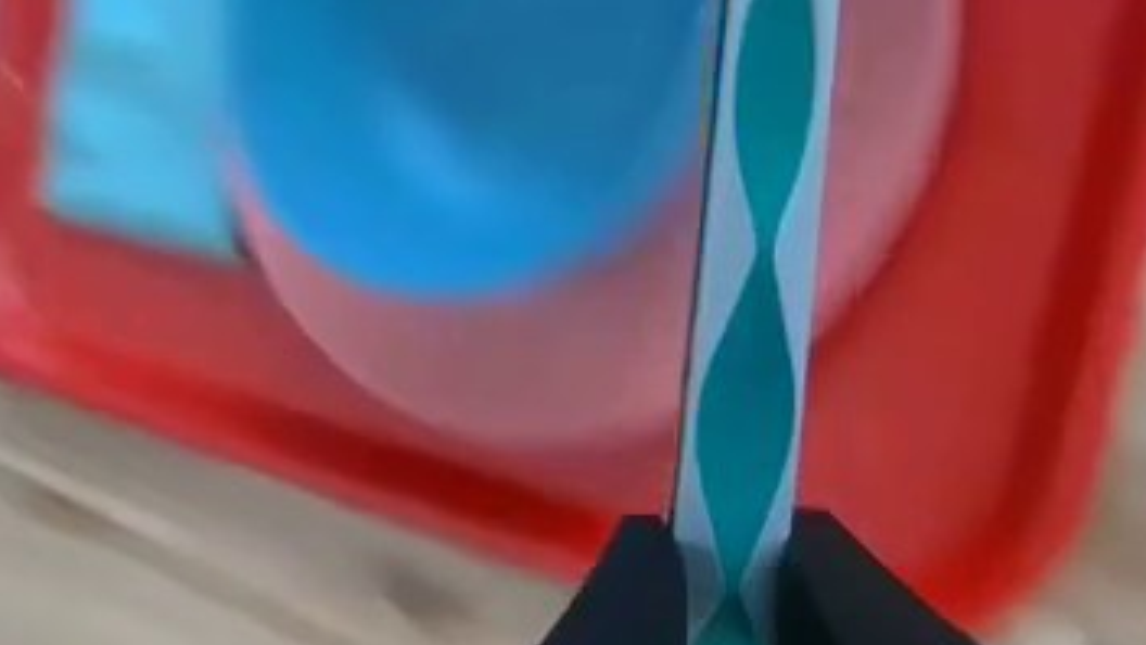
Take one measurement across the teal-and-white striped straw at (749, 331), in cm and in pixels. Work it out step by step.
Physical span ≈ 1.0 cm
Endpoints: (694, 326), (810, 337)
Apparent span = √((810 - 694)² + (337 - 326)²) = 117 px
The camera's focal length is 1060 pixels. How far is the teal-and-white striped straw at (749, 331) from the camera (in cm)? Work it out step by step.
Depth = focal length · physical span / apparent span = 1060 · 1.0 / 117 = 9.1 cm
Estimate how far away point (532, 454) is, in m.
0.33
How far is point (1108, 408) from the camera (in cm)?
26.5
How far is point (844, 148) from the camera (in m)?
0.29
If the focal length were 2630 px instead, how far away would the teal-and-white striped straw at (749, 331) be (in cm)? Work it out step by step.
Depth = focal length · physical span / apparent span = 2630 · 1.0 / 117 = 22.5 cm
